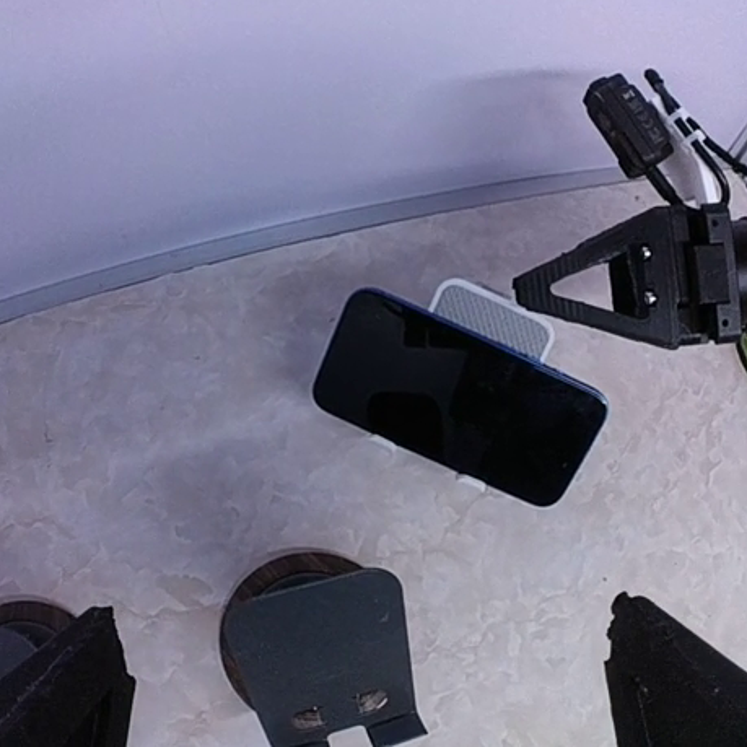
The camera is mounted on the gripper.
the phone at (410,376) left-right relation to gripper = right
end effector to the phone at (410,376) axial (cm) = 19.4
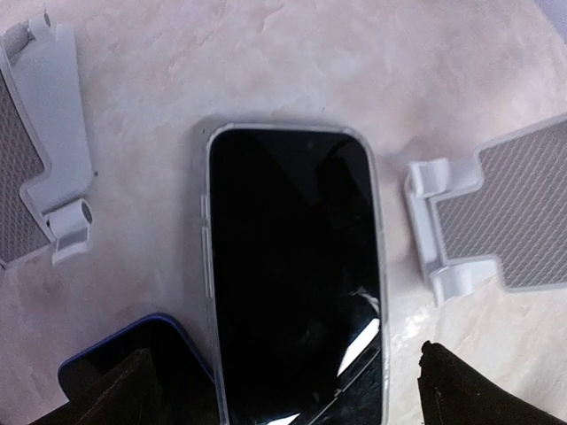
end effector to the phone at (296,282) axial (cm) = 3.4
